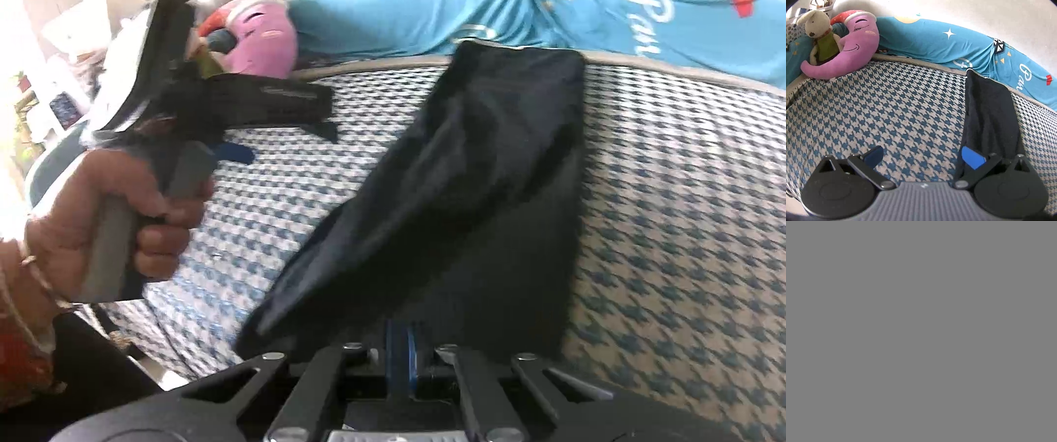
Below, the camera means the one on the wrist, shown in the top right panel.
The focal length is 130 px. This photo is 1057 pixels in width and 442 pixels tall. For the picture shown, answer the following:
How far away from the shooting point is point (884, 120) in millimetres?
257

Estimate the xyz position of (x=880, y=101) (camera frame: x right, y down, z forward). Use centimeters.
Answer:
(-10.7, -3.8, 29.1)

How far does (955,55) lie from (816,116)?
1.580ft

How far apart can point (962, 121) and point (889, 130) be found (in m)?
0.16

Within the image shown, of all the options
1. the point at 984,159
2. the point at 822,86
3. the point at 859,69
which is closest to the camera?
the point at 984,159

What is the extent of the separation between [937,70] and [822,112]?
0.39 meters

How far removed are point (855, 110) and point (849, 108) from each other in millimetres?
16

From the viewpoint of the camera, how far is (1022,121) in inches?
12.59

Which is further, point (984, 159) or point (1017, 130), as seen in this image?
point (1017, 130)

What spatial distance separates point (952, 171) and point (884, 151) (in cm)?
12.4

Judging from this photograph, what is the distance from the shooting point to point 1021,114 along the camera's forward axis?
33.9 centimetres

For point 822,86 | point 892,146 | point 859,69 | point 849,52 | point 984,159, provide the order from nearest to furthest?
point 984,159 < point 892,146 < point 822,86 < point 849,52 < point 859,69

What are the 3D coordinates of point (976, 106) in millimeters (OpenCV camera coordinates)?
(126, -25, 287)

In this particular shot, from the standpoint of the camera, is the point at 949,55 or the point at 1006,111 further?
the point at 949,55

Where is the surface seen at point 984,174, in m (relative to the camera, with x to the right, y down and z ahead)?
(0.037, 0.035, 0.066)

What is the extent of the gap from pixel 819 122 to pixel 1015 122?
1.606ft

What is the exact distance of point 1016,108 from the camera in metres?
0.35

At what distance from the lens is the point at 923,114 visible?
0.28 metres

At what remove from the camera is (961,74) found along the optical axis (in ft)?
1.42

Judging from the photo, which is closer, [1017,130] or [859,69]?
[1017,130]

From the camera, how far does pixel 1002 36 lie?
0.40 metres

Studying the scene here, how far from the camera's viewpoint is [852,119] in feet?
0.80

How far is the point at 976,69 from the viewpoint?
0.44 m
